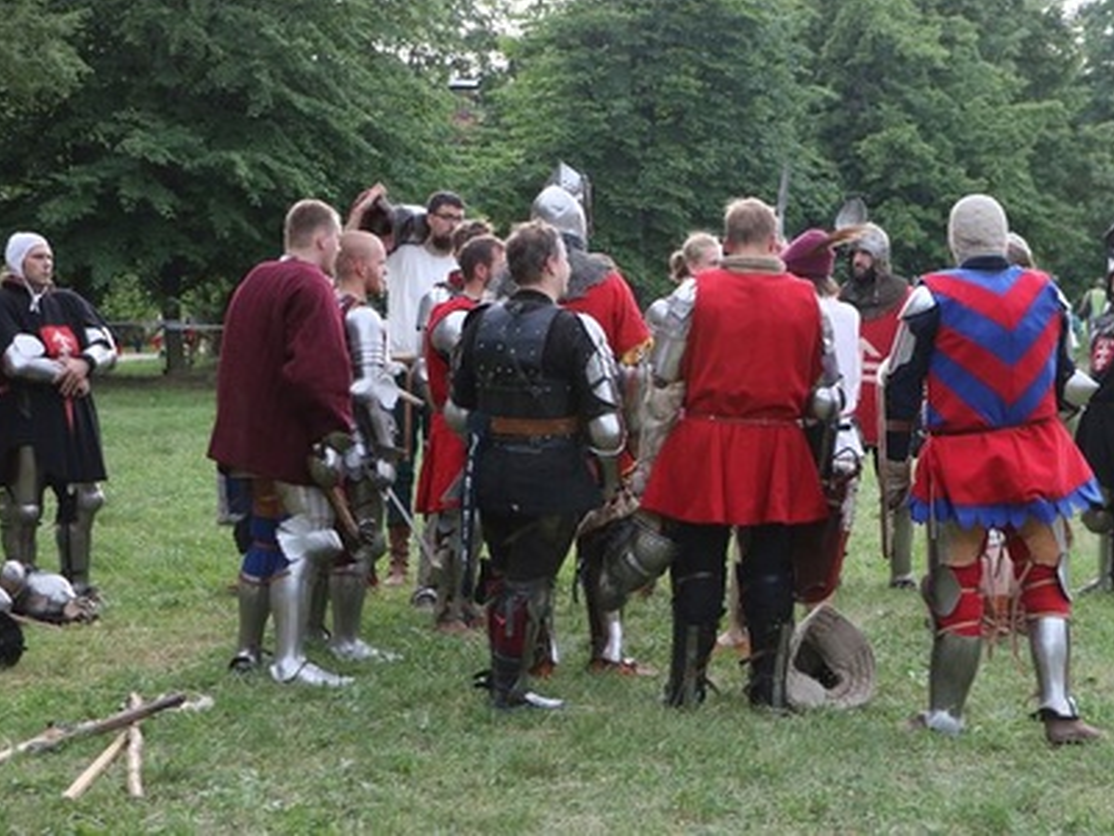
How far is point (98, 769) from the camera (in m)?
4.988
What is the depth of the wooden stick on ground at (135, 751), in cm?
507.4
